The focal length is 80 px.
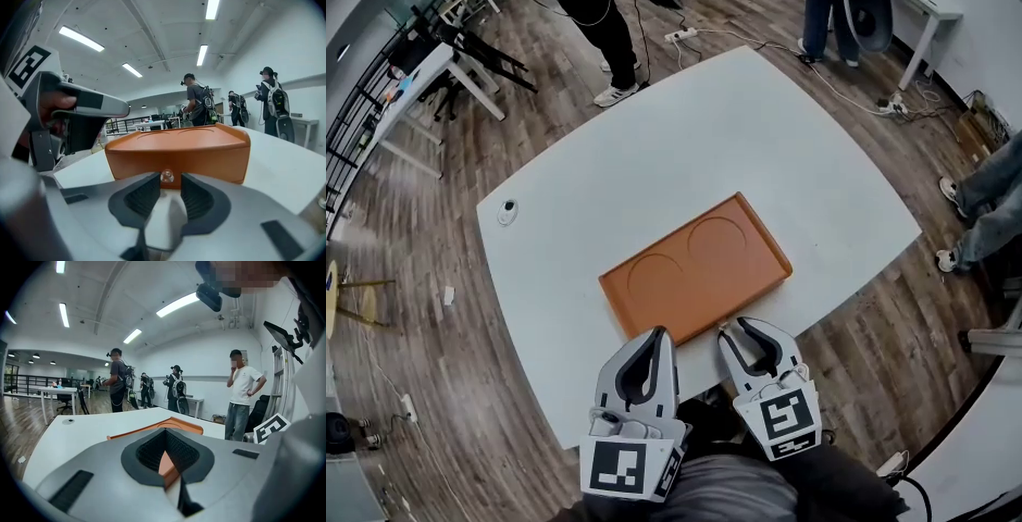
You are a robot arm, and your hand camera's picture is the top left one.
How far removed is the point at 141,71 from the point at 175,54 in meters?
1.913

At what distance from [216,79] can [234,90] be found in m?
1.226

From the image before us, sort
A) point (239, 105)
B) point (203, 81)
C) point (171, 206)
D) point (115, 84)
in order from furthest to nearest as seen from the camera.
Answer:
point (115, 84), point (203, 81), point (239, 105), point (171, 206)

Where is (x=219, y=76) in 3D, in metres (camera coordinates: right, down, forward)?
(2.810, -2.801, 3.319)

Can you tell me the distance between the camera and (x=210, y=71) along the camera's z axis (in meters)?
3.386

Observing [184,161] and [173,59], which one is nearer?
[184,161]

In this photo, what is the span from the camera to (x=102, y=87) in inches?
188.52

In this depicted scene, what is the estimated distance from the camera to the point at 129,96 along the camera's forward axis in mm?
4728

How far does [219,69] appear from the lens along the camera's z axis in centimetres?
312.3

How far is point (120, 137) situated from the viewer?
186 mm

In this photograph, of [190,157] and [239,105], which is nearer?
[190,157]

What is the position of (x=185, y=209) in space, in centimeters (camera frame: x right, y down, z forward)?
(2.6, 10.1, 8.3)

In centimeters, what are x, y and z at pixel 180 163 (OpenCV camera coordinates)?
(2.3, 4.5, 11.0)

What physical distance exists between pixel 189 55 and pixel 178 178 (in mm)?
4038

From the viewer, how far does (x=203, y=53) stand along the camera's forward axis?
194.1 cm

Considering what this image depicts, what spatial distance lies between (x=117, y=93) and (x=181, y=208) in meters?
6.037

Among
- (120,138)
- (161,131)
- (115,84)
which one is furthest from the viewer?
(115,84)

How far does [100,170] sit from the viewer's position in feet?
0.651

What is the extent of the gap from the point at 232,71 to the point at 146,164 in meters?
4.360

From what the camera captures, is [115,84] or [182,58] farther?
[115,84]

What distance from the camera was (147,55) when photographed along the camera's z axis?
2.798m

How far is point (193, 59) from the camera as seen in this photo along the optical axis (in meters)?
2.938

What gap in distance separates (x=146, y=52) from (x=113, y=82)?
3211mm
